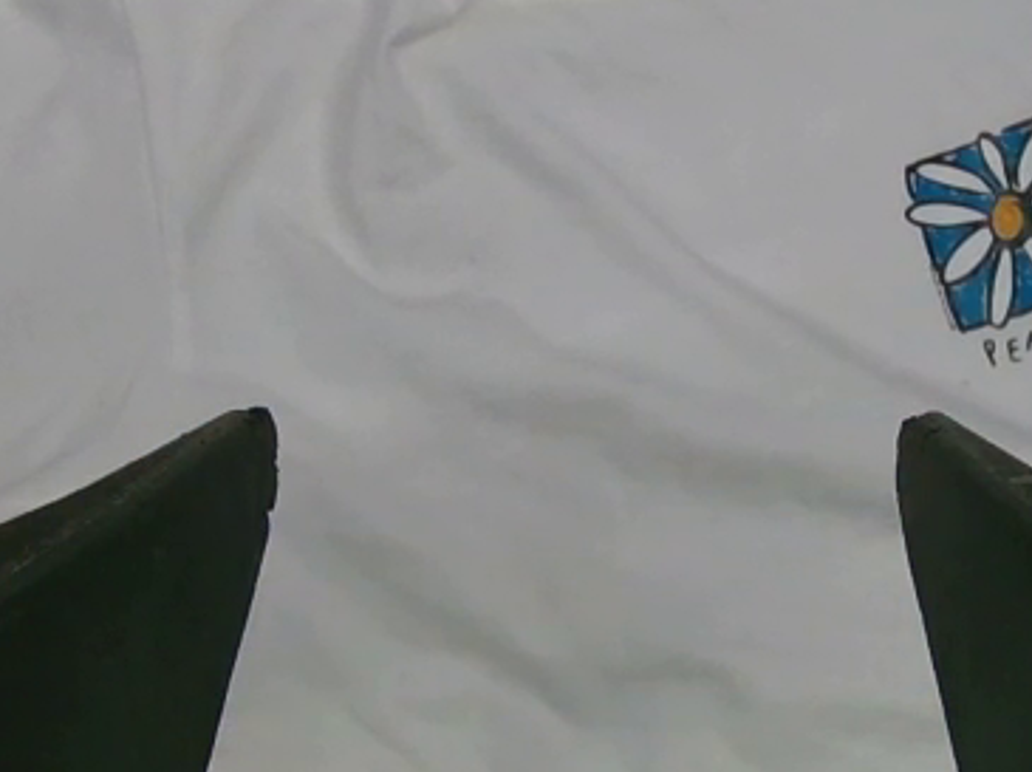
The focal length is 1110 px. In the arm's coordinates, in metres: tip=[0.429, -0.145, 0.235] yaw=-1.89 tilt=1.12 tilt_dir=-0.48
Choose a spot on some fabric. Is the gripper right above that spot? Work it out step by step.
Fabric: pixel (586, 193)
Where the gripper would land: (396, 498)
Error right in the picture ≈ 0.058 m
Error up in the picture ≈ 0.102 m
Picture right, in the arm's axes = (cos(yaw), sin(yaw)) = (cos(-1.89), sin(-1.89)) = (-0.314, -0.949)
Picture up, in the arm's axes = (-sin(yaw), cos(yaw)) = (0.949, -0.314)
Move = error right · picture right + error up · picture up = 0.058 · (-0.314, -0.949) + 0.102 · (0.949, -0.314) = (0.079, -0.087) m
New position = tip + move = (0.429, -0.145) + (0.079, -0.087) = (0.508, -0.232) m
Length of the move = √(0.079² + (-0.087)²) = 0.118 m
Lined up (within 0.02 m)? 0.118 ≥ 0.02, so no
